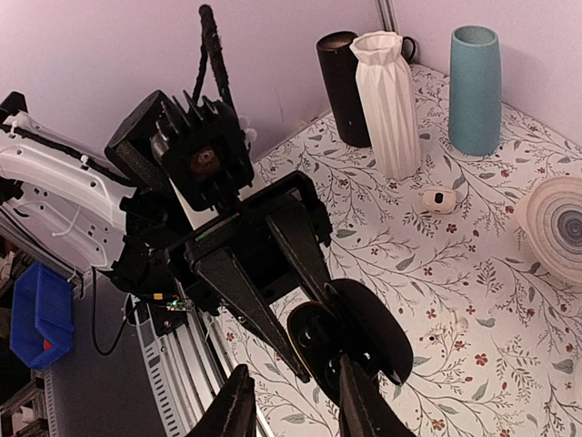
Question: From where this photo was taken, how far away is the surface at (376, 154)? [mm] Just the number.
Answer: 490

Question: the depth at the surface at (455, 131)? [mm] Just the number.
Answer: 470

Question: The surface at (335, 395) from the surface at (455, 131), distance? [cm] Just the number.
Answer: 49.5

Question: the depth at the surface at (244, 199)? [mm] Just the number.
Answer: 186

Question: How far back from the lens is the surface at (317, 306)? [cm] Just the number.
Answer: 13.0

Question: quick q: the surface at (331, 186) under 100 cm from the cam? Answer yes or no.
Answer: yes

